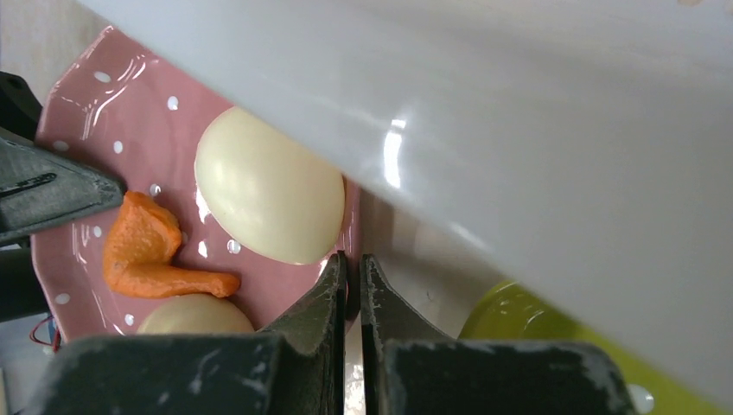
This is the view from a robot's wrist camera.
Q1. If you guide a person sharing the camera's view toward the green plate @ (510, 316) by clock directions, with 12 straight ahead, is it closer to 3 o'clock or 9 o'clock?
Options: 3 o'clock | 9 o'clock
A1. 3 o'clock

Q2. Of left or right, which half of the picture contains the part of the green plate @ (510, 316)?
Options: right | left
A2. right

